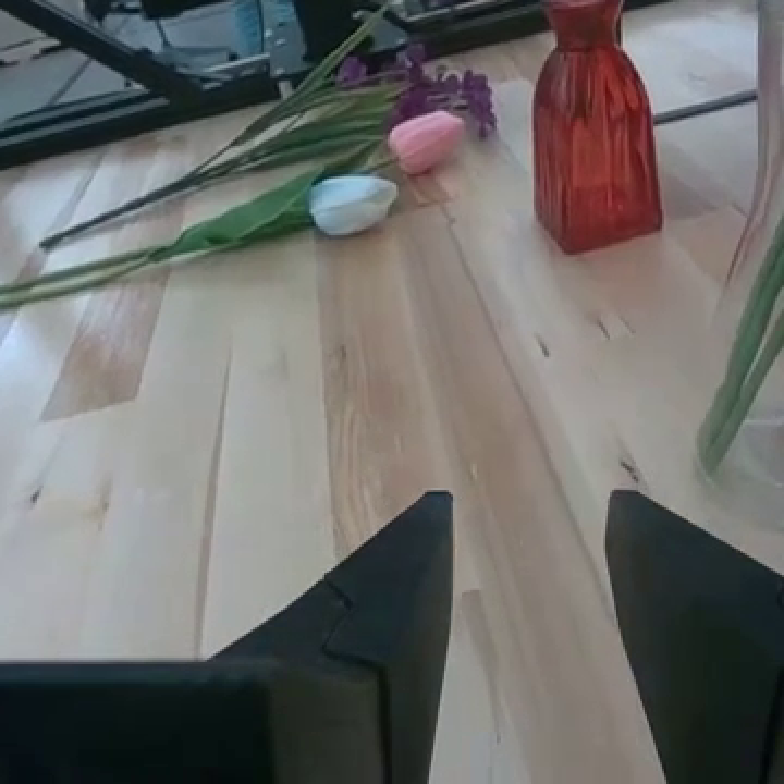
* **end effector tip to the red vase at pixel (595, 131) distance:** 25.6 cm.
